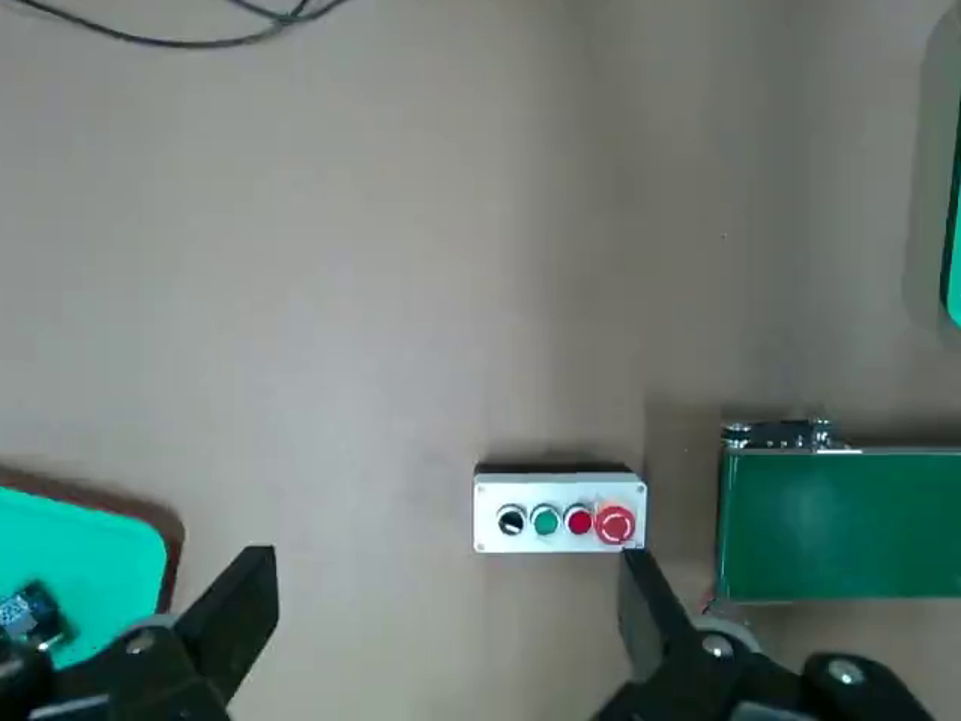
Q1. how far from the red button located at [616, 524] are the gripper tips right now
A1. about 43.5cm

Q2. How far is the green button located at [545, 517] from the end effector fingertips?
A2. about 42.4cm

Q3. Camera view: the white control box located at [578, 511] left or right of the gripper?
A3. right

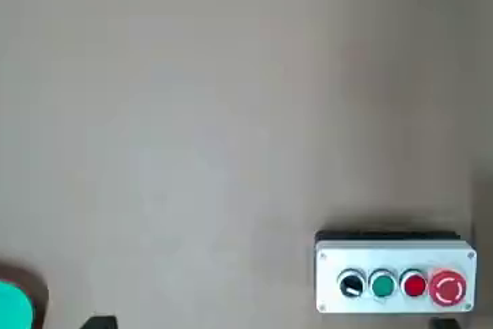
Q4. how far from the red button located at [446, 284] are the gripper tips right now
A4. about 42.8cm

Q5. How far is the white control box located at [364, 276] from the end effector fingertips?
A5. about 41.5cm

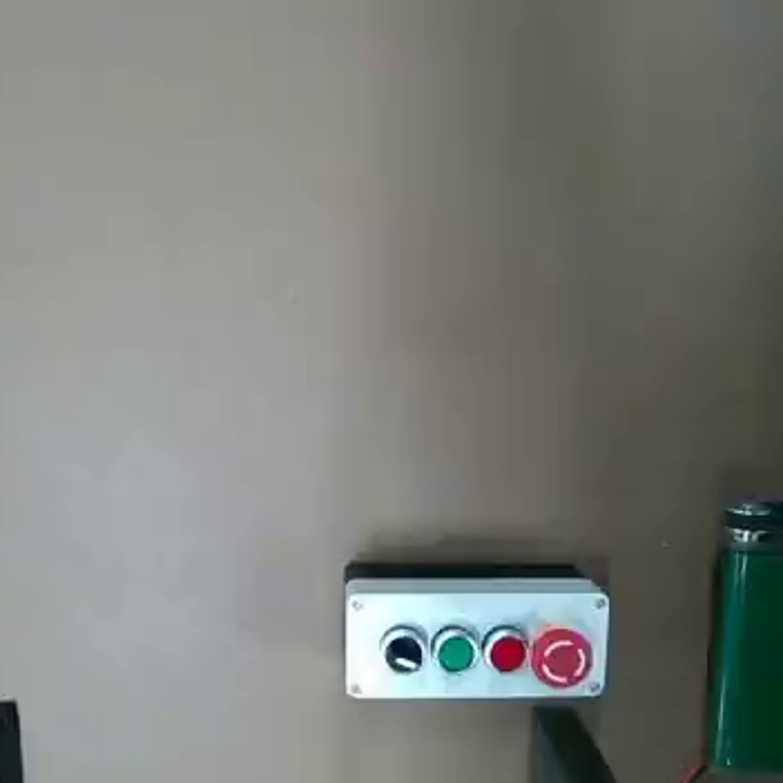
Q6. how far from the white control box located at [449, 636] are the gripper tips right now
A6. about 41.4cm

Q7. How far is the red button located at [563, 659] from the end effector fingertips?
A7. about 43.0cm

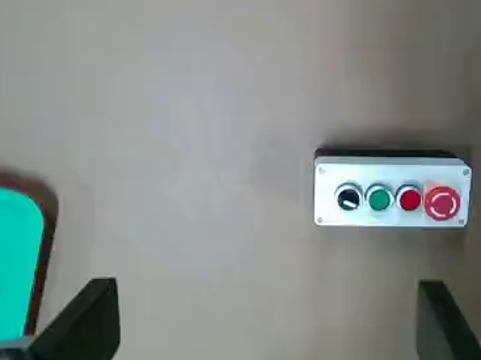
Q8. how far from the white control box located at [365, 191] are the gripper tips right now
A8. about 40.8cm

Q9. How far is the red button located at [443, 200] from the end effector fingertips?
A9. about 42.0cm

